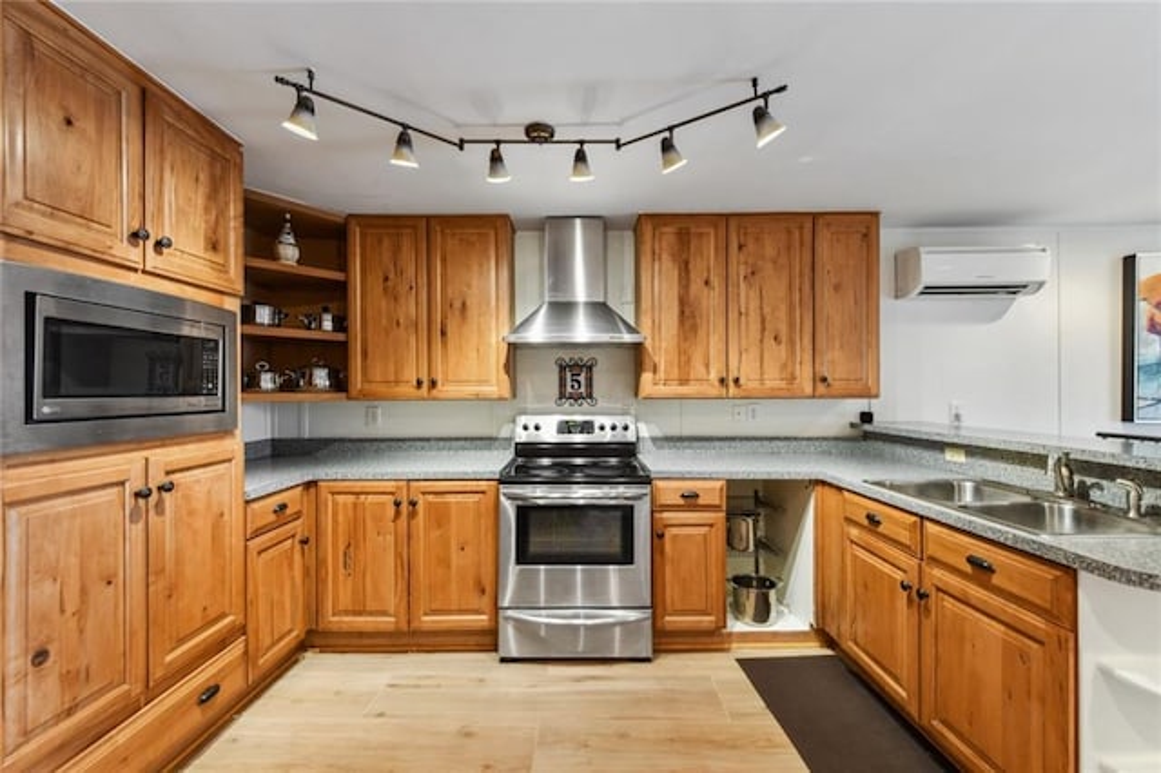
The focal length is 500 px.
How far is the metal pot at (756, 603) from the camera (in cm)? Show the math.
Edge pixels: (753, 573), (753, 626)
Real size ≈ 28.4 cm
Size in the image = 626 − 573 = 53 px
Depth = focal length × real size / size in the image = 500 × 28.4 / 53 = 267.9 cm
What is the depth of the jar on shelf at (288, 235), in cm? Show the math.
Edge pixels: (284, 214), (297, 264)
Real size ≈ 28.7 cm
Size in the image = √((297 − 284)² + (264 − 214)²) = 52 px
Depth = focal length × real size / size in the image = 500 × 28.7 / 52 = 276.0 cm
